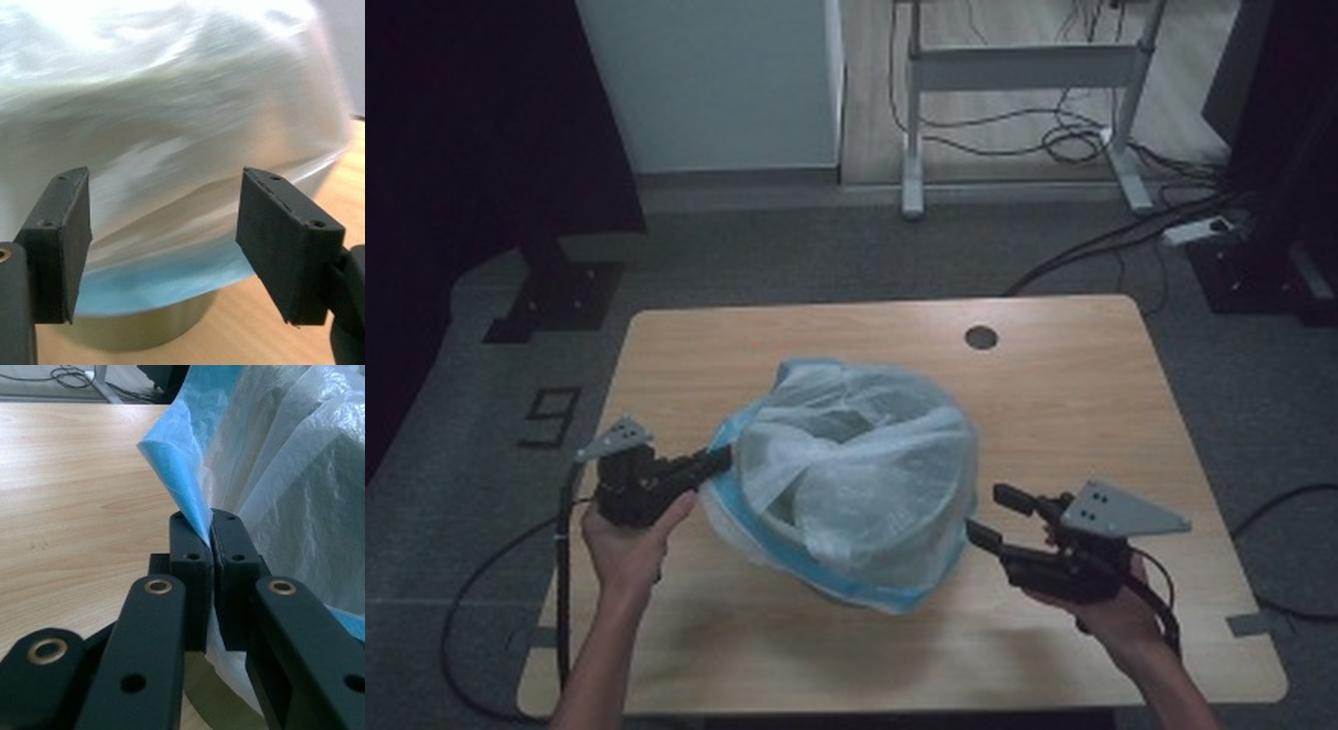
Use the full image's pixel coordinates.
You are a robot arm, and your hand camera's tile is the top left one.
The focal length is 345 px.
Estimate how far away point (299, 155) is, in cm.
16.4
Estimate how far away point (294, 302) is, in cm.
7.4
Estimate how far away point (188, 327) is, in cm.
24.4
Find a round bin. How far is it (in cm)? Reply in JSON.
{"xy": [144, 331], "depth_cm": 22.3}
